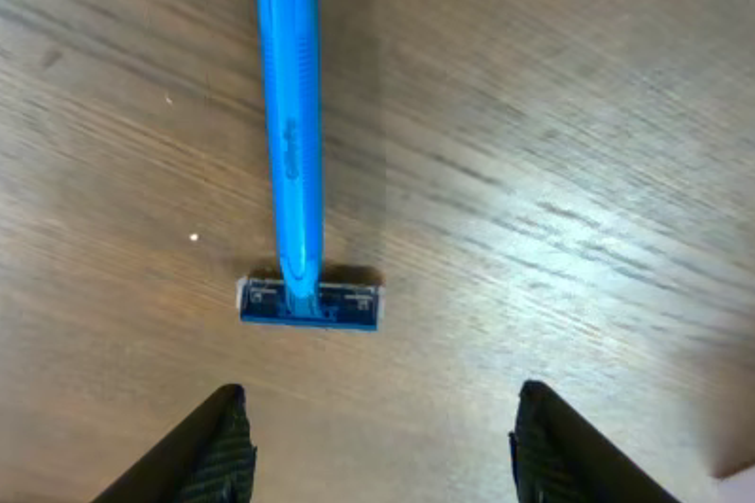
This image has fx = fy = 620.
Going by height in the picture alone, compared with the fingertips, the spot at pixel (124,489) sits lower.
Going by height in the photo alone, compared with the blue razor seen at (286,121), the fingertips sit lower.
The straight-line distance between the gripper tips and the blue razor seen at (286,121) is 6.5 centimetres.
